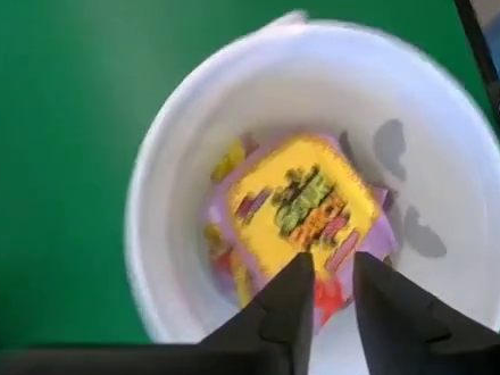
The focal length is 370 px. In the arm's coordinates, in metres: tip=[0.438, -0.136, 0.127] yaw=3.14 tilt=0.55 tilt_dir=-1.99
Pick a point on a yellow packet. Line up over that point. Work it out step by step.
Yellow packet: at (301, 209)
Where the gripper would land: (270, 267)
Error right in the picture ≈ 0.005 m
Error up in the picture ≈ 0.028 m
Picture right, in the arm's axes = (cos(yaw), sin(yaw)) = (cos(3.14), sin(3.14)) = (-1.000, 0.002)
Picture up, in the arm's axes = (-sin(yaw), cos(yaw)) = (-0.002, -1.000)
Move = error right × picture right + error up × picture up = 0.005 × (-1.000, 0.002) + 0.028 × (-0.002, -1.000) = (-0.005, -0.028) m
Goal = tip + move = (0.438, -0.136) + (-0.005, -0.028) = (0.433, -0.164) m
Length of the move = √((-0.005)² + (-0.028)²) = 0.028 m
Lined up before moving (within 0.02 m)? 0.028 ≥ 0.02, so no
